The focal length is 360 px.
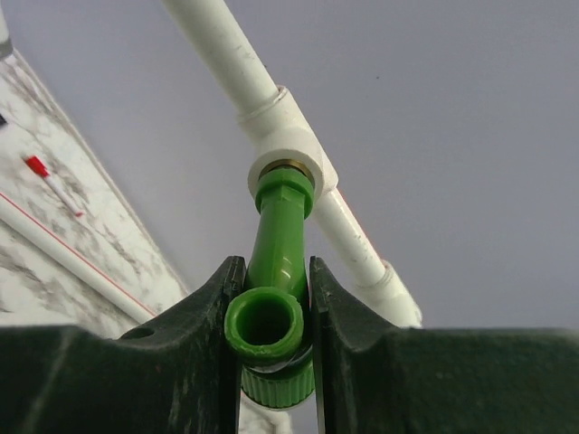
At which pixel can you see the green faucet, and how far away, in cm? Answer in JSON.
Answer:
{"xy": [280, 227], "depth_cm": 12.2}

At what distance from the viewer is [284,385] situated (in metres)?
0.098

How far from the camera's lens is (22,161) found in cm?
49.6

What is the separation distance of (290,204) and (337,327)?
0.218 ft

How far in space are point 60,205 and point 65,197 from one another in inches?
0.68

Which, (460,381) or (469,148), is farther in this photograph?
(469,148)

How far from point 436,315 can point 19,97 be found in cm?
79.8

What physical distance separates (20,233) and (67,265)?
69mm

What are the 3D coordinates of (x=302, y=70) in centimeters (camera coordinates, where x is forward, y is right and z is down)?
(55.4, 1.6, -23.5)

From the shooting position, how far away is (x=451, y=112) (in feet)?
1.795

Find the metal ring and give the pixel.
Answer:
[287, 167]

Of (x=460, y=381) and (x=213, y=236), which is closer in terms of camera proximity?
(x=460, y=381)

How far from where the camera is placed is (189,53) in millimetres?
580

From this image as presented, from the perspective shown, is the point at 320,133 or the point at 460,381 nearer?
the point at 460,381

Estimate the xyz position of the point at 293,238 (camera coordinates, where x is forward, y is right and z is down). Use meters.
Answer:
(0.121, 0.000, 0.006)

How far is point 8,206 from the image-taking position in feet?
1.460

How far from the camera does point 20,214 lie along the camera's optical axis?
455mm

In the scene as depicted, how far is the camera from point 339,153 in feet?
1.931

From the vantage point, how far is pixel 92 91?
0.613m
